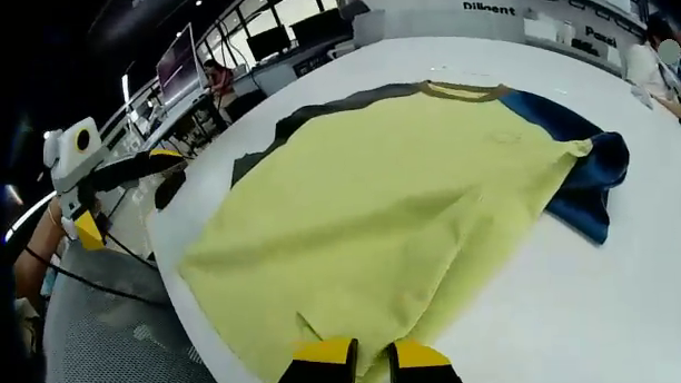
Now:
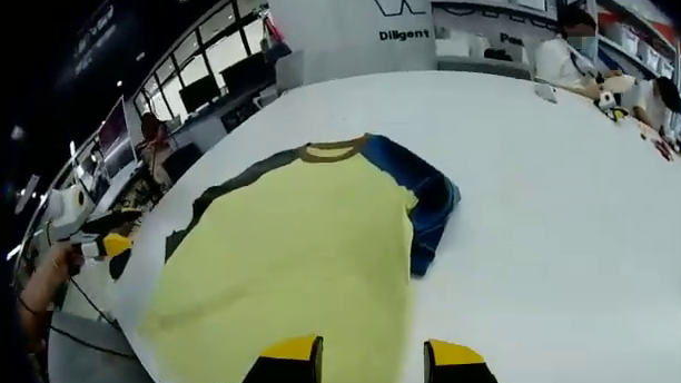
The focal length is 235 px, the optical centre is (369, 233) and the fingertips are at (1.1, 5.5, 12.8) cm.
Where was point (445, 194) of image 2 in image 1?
[623, 154]
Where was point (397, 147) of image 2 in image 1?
[549, 103]
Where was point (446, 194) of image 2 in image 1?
[624, 154]
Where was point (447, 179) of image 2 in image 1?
[622, 143]
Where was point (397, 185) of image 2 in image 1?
[552, 139]
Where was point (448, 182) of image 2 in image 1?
[623, 145]
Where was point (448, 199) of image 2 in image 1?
[626, 160]
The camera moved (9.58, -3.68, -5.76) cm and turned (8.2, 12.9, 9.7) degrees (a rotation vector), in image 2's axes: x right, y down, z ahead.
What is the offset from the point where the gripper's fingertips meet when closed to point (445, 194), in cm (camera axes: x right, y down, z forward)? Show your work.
Match in image 1: (623, 154)
Lens distortion: too large to triangulate
Estimated depth ≈ 20.1 cm
Right of the camera ≈ 6.9 cm
Down from the camera ≈ -3.5 cm
From the fingertips = (right, down, depth) − fingertips = (6.9, -3.5, 20.1) − (1.1, 5.5, 12.8) = (5.8, -9.0, 7.3) cm
Between the fingers? no
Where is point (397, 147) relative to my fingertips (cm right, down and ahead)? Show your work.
Match in image 1: (549, 103)
Lens distortion: too large to triangulate
Estimated depth ≈ 31.4 cm
Right of the camera ≈ 4.1 cm
Down from the camera ≈ -12.1 cm
From the fingertips = (right, down, depth) − fingertips = (4.1, -12.1, 31.4) − (1.1, 5.5, 12.8) = (3.0, -17.6, 18.6) cm
Between the fingers? no
